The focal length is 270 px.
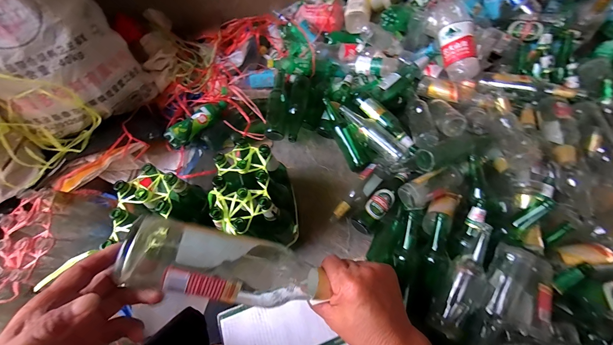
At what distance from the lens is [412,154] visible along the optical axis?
77.0cm

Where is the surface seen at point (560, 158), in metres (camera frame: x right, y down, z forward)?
(0.588, -0.032, 0.616)

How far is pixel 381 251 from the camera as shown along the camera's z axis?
718 mm

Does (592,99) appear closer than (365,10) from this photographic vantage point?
Yes

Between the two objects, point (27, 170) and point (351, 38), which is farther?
point (351, 38)

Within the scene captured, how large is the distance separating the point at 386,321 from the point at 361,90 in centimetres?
79.9

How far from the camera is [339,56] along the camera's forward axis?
3.279 feet

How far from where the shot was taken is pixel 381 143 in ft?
2.62

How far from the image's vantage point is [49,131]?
742mm

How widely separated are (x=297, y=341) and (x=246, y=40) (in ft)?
3.14

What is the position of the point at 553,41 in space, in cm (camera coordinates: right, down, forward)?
(81.3, -43.3, 87.7)

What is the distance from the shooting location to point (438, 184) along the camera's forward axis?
2.421 feet

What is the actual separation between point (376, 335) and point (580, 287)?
653 mm

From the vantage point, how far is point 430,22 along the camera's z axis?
924mm

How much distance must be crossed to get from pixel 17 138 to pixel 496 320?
1219mm

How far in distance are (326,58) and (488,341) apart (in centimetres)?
95.0

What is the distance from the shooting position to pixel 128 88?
820mm

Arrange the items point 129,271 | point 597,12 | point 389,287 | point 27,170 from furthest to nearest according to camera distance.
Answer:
1. point 597,12
2. point 27,170
3. point 389,287
4. point 129,271

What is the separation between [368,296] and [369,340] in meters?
0.04

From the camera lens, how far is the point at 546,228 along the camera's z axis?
25.41 inches

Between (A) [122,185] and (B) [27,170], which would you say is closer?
(A) [122,185]

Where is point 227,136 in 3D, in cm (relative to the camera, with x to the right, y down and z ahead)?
(-27.4, -12.4, 91.8)

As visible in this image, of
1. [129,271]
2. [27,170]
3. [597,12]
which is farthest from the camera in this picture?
[597,12]
